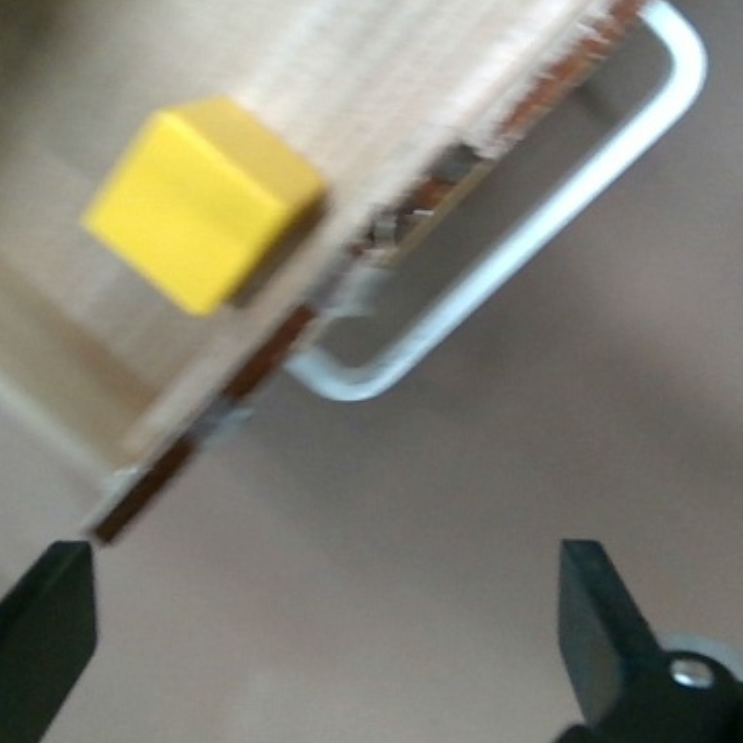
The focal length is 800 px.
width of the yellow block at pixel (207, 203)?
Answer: 0.06m
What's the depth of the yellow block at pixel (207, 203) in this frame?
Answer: 0.24m
